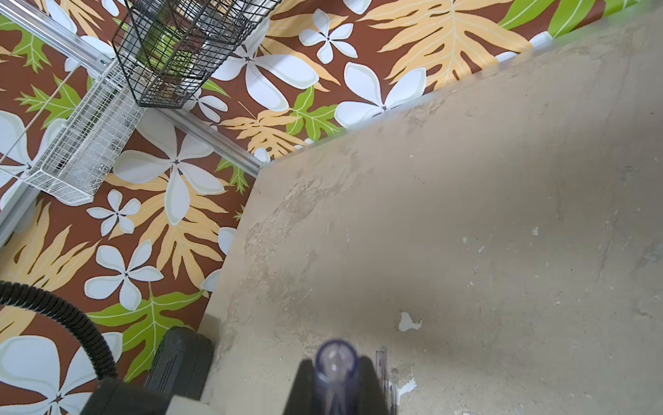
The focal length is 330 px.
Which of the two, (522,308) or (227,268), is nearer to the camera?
(522,308)

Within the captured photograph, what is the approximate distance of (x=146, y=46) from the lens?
601 mm

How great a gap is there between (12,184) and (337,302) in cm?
65.5

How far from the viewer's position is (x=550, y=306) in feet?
0.957

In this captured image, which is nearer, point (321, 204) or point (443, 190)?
point (443, 190)

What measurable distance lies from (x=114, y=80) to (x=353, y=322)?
26.34 inches

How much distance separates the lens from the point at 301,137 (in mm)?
800

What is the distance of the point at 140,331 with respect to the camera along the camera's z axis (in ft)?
2.434

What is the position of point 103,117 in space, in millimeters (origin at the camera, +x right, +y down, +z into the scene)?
(-423, -157, 599)

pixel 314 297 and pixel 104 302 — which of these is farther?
pixel 104 302

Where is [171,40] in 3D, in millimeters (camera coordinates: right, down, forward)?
(-291, -283, 582)

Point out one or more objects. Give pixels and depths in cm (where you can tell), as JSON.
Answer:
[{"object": "smoky-translucent protective cover", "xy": [335, 387], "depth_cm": 8.0}, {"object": "small translucent tube", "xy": [381, 372]}]

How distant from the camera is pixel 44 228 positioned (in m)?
0.649

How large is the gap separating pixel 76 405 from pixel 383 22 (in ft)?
2.815

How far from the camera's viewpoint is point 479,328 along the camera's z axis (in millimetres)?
327

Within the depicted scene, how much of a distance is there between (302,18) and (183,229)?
567 millimetres

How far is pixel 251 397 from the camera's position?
532 millimetres

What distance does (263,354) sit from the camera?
553 millimetres
